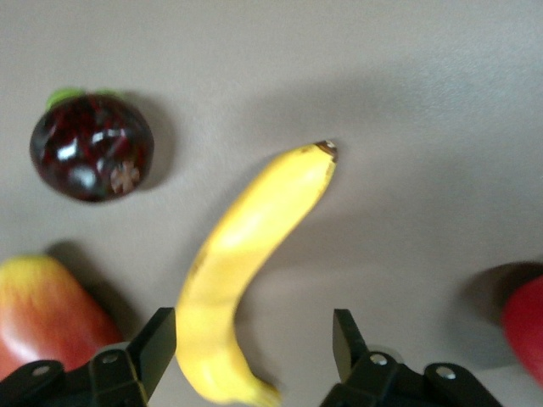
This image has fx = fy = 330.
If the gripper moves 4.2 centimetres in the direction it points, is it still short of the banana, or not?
No.
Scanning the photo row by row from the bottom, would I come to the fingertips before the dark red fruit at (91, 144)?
Yes.
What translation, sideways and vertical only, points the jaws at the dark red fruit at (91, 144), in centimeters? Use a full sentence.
Relative to where the gripper currently aims, the dark red fruit at (91, 144) lies 8.0 centimetres to the left and 9.3 centimetres up.
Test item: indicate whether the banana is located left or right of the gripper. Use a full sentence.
The lateral correction needed for the banana is to the right.
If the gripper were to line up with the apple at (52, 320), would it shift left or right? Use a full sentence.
To line up with the apple at (52, 320), the gripper must shift left.
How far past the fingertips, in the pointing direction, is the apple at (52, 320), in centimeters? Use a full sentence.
The axial distance from the jaws to the apple at (52, 320) is 2.4 centimetres.
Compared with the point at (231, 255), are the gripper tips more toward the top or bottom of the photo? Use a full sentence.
The gripper tips are closer to the bottom edge than the point at (231, 255).
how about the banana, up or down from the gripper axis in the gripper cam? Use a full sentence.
To line up on the banana, the camera view shows the gripper should go up.
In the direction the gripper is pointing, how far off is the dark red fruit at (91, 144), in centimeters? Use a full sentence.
The fingertips would draw even with the dark red fruit at (91, 144) after a forward move of 0.5 centimetres.
